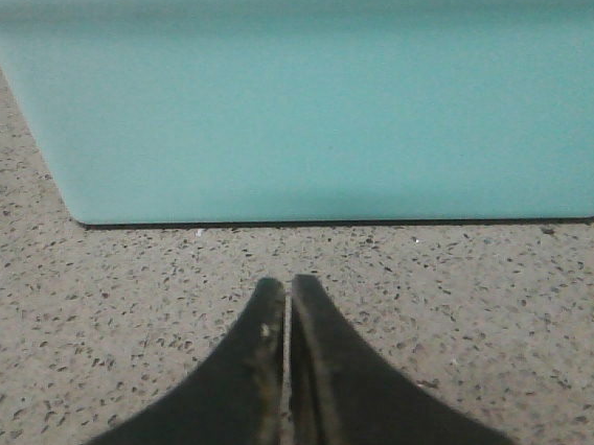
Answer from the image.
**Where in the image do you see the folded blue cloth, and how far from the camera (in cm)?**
Not found

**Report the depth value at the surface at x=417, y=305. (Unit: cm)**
18.3 centimetres

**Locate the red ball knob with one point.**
Red ball knob not found

